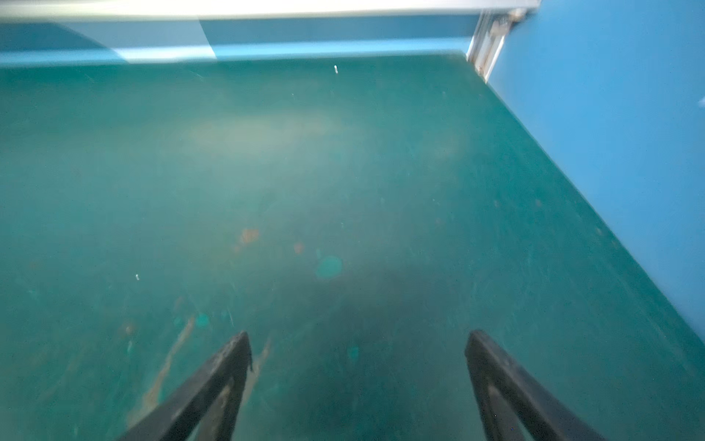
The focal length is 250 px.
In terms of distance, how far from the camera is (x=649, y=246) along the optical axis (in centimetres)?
19.7

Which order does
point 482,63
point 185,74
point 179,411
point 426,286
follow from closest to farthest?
point 179,411 < point 426,286 < point 185,74 < point 482,63

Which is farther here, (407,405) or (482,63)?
(482,63)

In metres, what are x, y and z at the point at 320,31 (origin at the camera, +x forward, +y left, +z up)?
(0.345, 0.049, 0.221)

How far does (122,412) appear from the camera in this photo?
0.429ft

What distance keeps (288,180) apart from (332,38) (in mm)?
239

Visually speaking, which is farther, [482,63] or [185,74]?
[482,63]

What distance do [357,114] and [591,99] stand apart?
9.23 inches

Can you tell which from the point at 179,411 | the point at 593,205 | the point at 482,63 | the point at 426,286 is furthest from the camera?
the point at 482,63

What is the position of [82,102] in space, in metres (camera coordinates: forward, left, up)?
(0.283, 0.313, 0.105)

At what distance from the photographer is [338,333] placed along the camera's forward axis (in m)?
0.156

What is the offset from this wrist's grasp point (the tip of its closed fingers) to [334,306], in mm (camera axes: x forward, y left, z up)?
(71, 13, -15)

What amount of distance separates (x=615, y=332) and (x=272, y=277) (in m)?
0.231

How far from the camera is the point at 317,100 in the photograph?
0.302 meters

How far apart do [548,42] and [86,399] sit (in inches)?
19.01

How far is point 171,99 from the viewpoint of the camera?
0.962ft

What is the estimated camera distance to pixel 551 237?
0.201 metres

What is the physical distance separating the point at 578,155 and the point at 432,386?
0.826 feet

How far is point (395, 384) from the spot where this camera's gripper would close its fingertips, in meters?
0.072

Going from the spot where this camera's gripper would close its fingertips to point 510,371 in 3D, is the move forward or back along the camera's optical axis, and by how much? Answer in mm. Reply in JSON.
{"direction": "back", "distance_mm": 28}

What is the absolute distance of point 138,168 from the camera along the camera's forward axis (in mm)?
229

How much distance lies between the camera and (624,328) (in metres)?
0.163

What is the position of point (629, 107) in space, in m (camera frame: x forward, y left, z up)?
(0.216, -0.241, 0.076)

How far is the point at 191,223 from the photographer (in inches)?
7.78

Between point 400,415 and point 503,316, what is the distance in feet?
0.290

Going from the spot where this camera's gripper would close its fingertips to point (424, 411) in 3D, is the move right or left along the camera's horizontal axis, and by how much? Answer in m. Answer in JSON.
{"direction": "right", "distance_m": 0.039}

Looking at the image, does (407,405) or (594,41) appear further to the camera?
(594,41)
